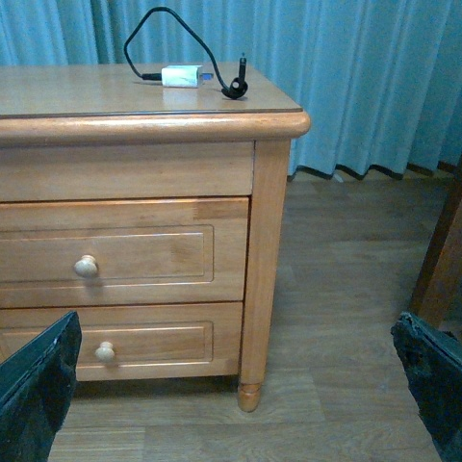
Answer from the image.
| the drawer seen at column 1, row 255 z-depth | 443 mm |
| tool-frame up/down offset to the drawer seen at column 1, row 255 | down by 171 mm |
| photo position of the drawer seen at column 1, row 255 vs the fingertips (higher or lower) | higher |
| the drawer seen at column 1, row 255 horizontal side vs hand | left |
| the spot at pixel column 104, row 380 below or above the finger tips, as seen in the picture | below |
